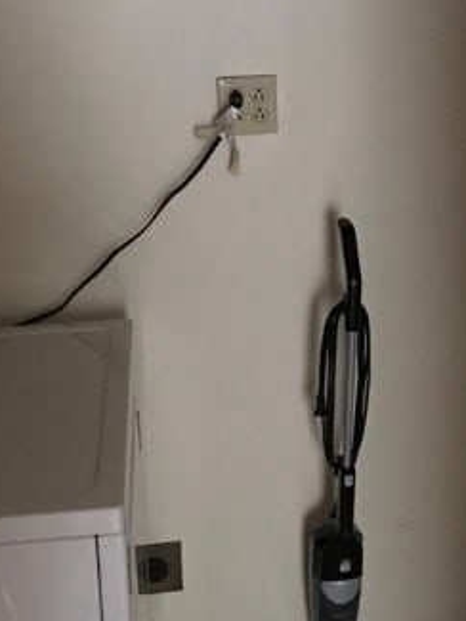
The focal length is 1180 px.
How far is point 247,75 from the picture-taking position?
6.14ft

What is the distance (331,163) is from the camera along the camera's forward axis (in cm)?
194

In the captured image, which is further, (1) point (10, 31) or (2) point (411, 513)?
(2) point (411, 513)

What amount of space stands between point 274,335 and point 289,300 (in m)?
0.07

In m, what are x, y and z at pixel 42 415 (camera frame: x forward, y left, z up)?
(1.58, 0.25, -0.14)

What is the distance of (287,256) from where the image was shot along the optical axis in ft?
6.50

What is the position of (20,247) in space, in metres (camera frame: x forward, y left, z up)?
(1.92, 0.34, 0.10)

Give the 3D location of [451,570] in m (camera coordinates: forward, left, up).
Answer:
(2.21, -0.40, -0.48)

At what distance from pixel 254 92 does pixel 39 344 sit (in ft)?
1.71

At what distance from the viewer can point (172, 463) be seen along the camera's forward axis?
206 centimetres

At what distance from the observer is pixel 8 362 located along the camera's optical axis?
1.76 meters

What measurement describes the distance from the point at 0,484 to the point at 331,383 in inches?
29.6

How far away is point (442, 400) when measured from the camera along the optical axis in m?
2.10

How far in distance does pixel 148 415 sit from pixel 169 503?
0.17 m

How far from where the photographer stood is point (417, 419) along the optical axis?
2109 millimetres

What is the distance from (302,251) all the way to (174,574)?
62cm

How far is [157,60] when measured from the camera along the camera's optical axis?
1846 millimetres

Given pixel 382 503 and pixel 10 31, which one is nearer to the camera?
pixel 10 31

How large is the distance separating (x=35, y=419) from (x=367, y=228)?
70 centimetres

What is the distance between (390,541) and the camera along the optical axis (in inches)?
85.5
